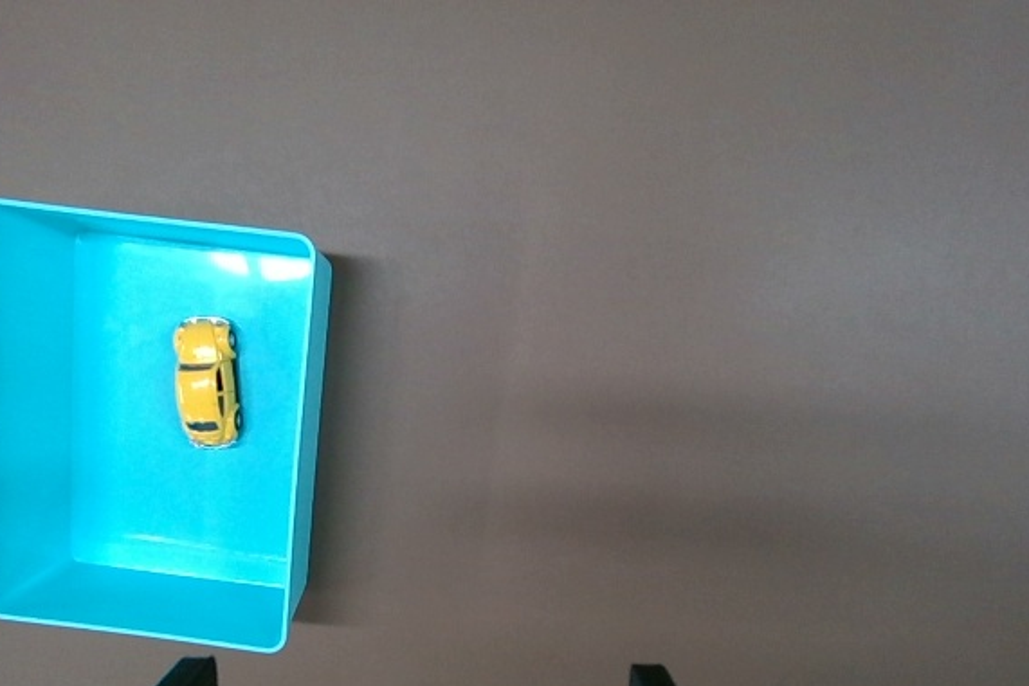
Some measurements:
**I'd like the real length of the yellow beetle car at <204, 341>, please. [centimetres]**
10.7 centimetres.

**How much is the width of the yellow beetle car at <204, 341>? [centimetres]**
4.7 centimetres.

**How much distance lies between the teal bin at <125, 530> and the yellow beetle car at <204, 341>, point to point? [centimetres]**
20.0 centimetres.

